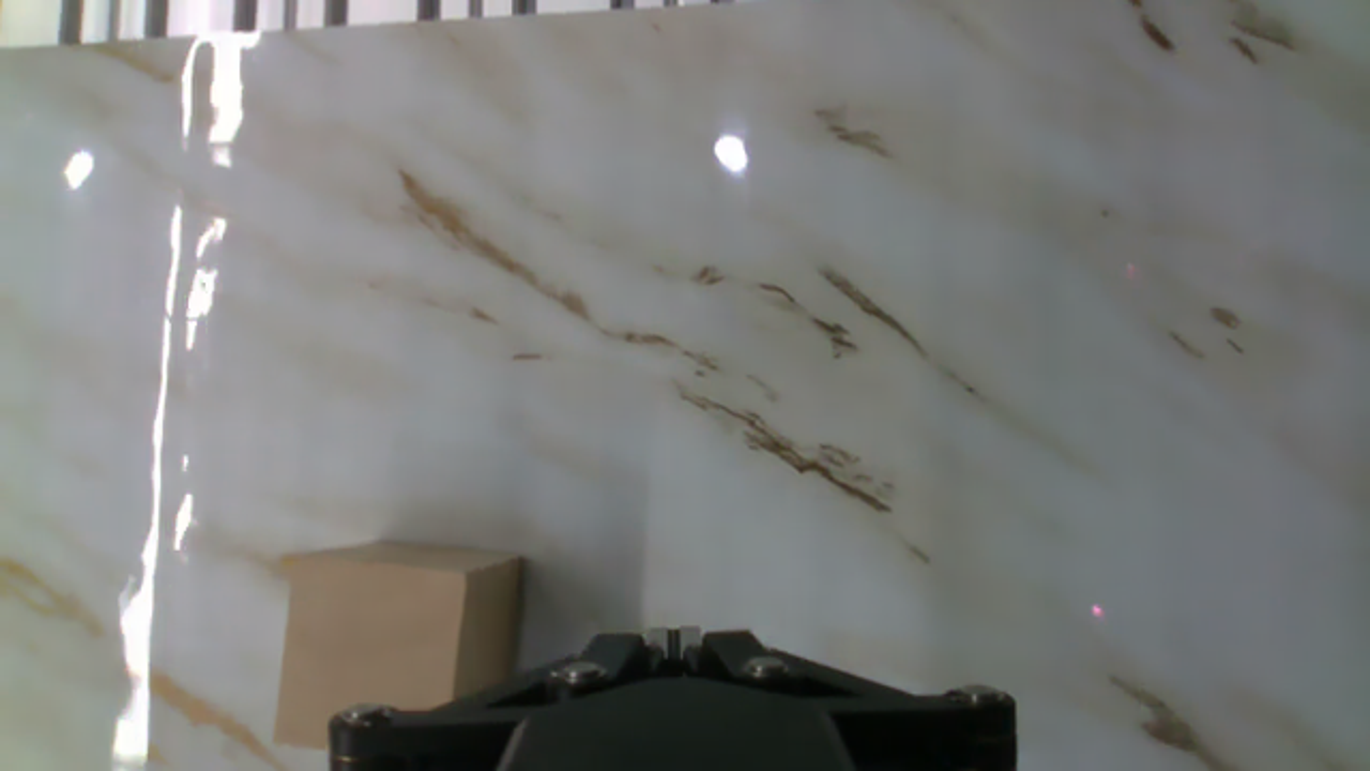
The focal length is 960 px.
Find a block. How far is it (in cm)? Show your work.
Location: (397, 639)
Opposite edges: (286, 642), (517, 652)
Size in pixels = sqrt((517 - 286)^2 + (652 - 642)^2) = 231 px
True size ≈ 7.7 cm
Depth = focal length * true size / size in pixels = 960 * 7.7 / 231 = 32.0 cm
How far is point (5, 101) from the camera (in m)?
0.395
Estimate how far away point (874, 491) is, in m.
0.337
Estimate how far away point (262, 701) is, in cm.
35.5
